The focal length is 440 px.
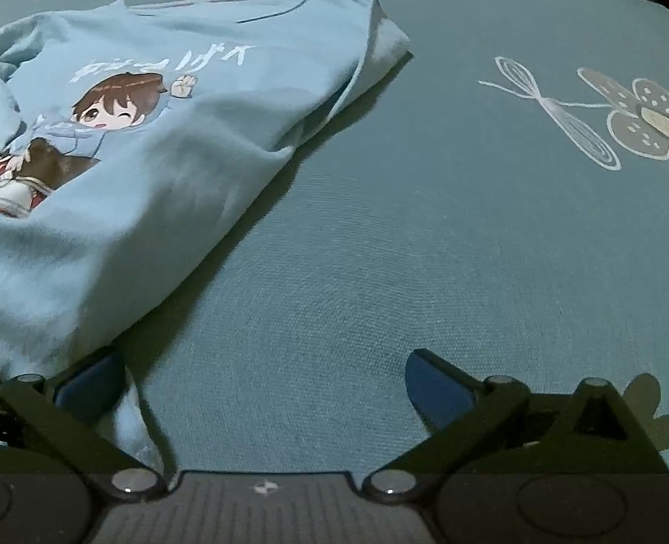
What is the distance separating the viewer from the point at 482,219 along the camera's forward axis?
0.193 m

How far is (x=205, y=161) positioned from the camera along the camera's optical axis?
160 millimetres

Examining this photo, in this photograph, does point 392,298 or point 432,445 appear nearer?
point 432,445

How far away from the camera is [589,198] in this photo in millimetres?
206

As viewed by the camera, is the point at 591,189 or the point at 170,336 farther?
the point at 591,189

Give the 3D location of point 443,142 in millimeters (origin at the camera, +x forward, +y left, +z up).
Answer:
(224, -60, 69)

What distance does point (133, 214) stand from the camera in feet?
0.432

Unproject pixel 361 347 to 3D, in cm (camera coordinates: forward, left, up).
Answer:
(15.5, -1.0, -2.7)

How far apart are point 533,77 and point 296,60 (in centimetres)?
17.8

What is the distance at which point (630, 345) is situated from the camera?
15.6 centimetres

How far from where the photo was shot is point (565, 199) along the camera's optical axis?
20.4 centimetres

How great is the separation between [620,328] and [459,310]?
78 mm

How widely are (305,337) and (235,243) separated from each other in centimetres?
5.2

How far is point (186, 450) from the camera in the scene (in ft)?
0.425

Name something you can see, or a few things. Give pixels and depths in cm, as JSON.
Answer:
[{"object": "sheet", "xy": [458, 231], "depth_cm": 18.8}]

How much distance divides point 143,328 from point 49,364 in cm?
4.7

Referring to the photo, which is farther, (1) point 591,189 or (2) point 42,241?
(1) point 591,189

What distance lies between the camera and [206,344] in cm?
15.2
